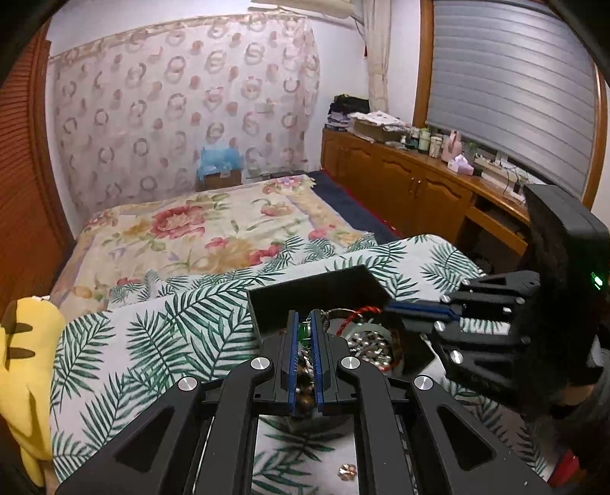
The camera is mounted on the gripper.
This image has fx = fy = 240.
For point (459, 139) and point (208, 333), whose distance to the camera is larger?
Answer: point (459, 139)
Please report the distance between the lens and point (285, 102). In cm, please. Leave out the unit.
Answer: 168.0
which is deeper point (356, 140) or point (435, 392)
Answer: point (356, 140)
